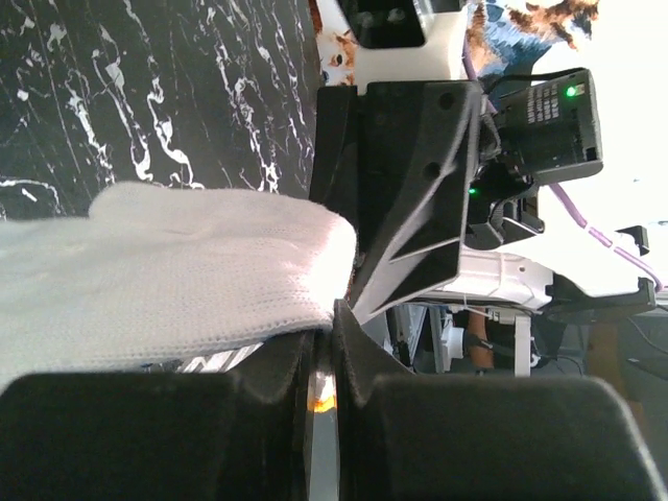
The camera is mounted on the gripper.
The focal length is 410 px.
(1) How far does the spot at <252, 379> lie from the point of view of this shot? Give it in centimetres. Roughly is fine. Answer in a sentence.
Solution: The distance from the camera to the spot at <252, 379> is 7 centimetres.
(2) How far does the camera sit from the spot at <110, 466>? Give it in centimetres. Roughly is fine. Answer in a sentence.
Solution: From the viewpoint of this photo, the spot at <110, 466> is 3 centimetres away.
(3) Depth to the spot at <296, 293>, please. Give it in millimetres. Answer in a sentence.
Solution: The spot at <296, 293> sits 110 millimetres from the camera.
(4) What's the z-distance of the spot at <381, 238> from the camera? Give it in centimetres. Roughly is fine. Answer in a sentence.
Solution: The spot at <381, 238> has a depth from the camera of 18 centimetres.
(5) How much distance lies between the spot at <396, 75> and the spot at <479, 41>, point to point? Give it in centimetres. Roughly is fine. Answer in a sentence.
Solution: The straight-line distance between the spot at <396, 75> and the spot at <479, 41> is 54 centimetres.
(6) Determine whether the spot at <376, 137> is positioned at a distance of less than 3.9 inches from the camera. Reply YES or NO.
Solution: NO.
